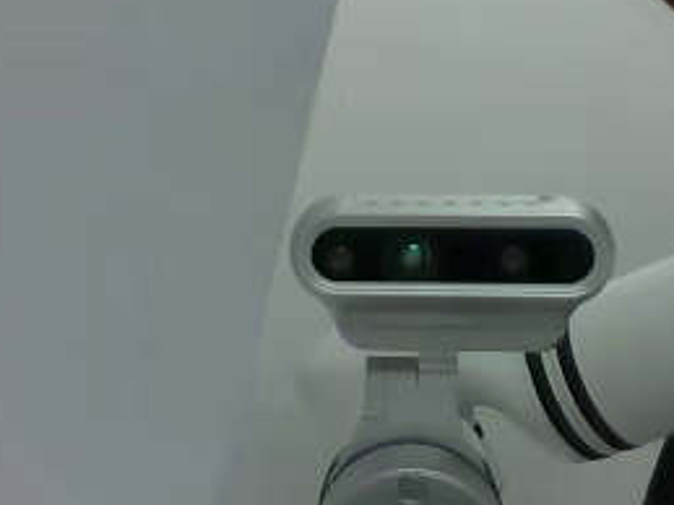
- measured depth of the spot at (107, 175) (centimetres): 87.1
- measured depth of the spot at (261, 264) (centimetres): 87.6
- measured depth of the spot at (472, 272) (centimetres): 51.3
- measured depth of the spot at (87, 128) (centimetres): 87.0
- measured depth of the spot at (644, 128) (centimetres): 257.1
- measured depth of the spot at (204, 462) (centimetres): 87.7
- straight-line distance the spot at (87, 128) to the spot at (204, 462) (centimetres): 19.6
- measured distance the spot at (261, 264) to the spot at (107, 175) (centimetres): 9.8
